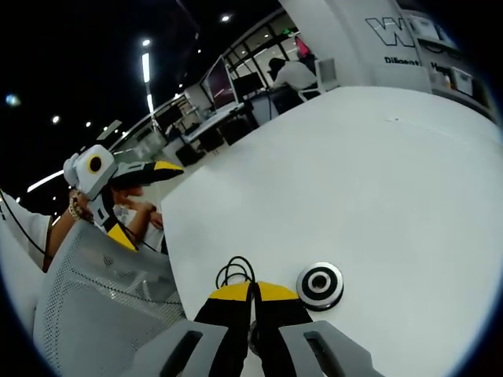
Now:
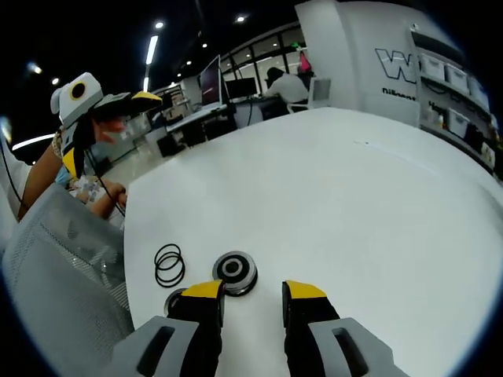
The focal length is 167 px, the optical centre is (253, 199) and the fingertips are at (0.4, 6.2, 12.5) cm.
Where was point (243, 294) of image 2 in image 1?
[328, 308]
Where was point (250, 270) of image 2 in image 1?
[338, 284]
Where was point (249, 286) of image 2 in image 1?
[336, 300]
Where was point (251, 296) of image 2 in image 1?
[335, 309]
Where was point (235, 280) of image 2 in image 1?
[323, 295]
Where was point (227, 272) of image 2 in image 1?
[314, 288]
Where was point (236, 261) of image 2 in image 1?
[323, 274]
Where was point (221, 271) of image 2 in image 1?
[307, 287]
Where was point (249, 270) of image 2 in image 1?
[337, 284]
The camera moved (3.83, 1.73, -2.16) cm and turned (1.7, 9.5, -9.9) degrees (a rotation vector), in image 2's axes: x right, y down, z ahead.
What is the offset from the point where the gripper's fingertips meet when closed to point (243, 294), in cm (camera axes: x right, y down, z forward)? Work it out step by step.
Match in image 1: (328, 308)
Lens distortion: too large to triangulate
Estimated depth ≈ 13.8 cm
Right of the camera ≈ -1.0 cm
Down from the camera ≈ 8.9 cm
Offset = (right, down, depth) - fingertips = (-1.0, 8.9, 13.8) - (0.4, 6.2, 12.5) = (-1.4, 2.7, 1.3) cm
Between the fingers? no
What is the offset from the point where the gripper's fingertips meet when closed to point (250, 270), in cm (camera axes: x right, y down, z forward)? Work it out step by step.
Match in image 1: (338, 284)
Lens distortion: too large to triangulate
Estimated depth ≈ 13.9 cm
Right of the camera ≈ -0.3 cm
Down from the camera ≈ 6.4 cm
Offset = (right, down, depth) - fingertips = (-0.3, 6.4, 13.9) - (0.4, 6.2, 12.5) = (-0.7, 0.2, 1.4) cm
Between the fingers? maybe
